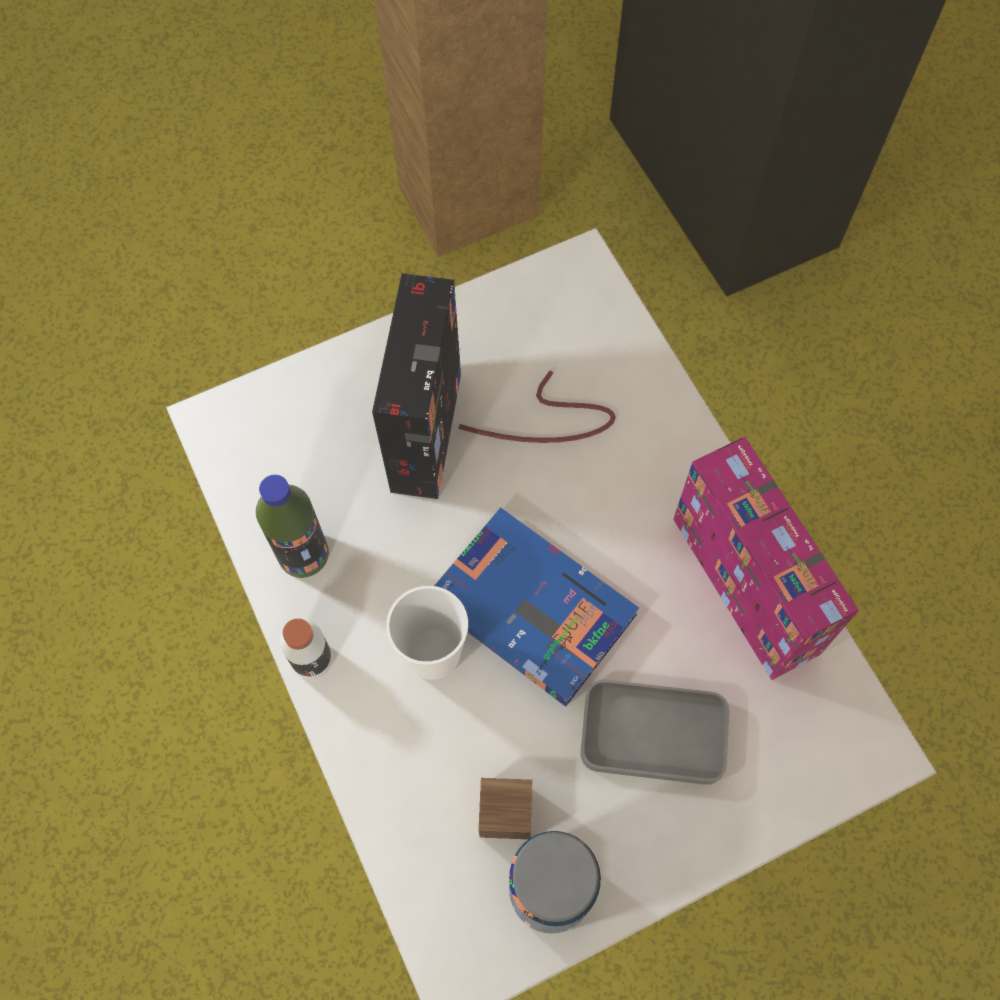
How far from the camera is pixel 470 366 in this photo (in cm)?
149.3

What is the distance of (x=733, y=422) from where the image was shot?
8.158 ft

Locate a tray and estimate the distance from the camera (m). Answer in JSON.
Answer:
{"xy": [655, 732], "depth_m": 1.313}

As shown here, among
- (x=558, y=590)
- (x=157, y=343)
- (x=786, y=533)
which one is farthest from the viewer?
(x=157, y=343)

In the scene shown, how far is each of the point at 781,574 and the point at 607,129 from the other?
5.962 feet

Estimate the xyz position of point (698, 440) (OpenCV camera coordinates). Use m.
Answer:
(0.237, -0.071, 1.452)

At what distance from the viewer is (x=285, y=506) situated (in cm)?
124.0

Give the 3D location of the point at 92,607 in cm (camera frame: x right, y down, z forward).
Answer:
(-78.5, 20.7, 234.1)

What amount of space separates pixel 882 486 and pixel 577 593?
1.279 m

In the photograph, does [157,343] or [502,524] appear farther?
[157,343]

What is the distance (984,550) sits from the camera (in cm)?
237.5

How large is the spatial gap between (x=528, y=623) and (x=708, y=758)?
24.1 centimetres

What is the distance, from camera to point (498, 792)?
4.069ft

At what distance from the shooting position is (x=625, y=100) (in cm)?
265.7

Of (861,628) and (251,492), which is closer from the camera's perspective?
(251,492)

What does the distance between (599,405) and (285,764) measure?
1092mm

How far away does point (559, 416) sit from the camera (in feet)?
4.808

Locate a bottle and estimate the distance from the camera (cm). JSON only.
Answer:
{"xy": [291, 527], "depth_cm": 126.0}

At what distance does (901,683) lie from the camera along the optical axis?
2.273 meters
